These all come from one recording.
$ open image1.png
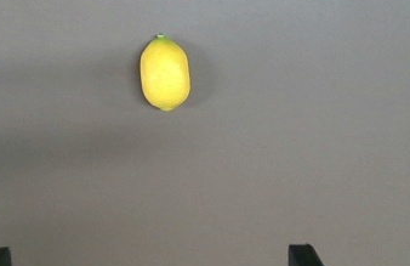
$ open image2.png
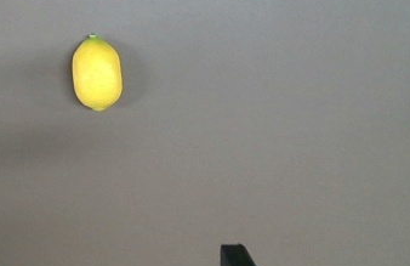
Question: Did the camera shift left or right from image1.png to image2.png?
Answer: right

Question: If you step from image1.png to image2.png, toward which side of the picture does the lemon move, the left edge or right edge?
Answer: left edge

